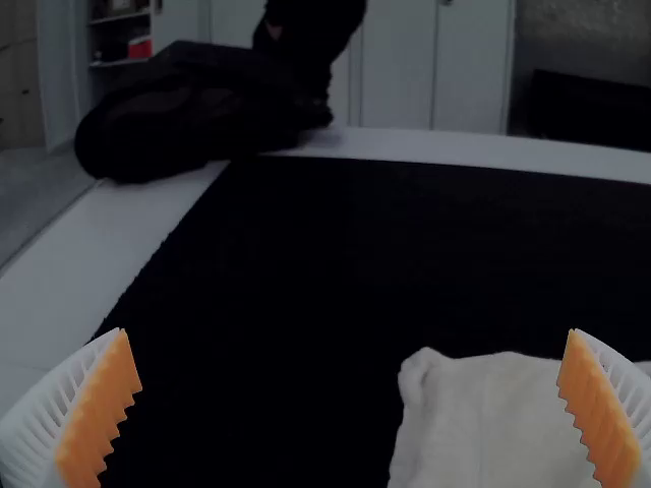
which nearer the surface at x=37, y=147 or the towel near x=478, y=417 ... the towel near x=478, y=417
the surface at x=429, y=470 distance from viewpoint ... 0.31 metres
estimated depth of the surface at x=389, y=19 ... 3.28 metres
the surface at x=41, y=206-the surface at x=403, y=445 closer to camera ... the surface at x=403, y=445
the surface at x=609, y=20 depth estimate ... 3.57 metres
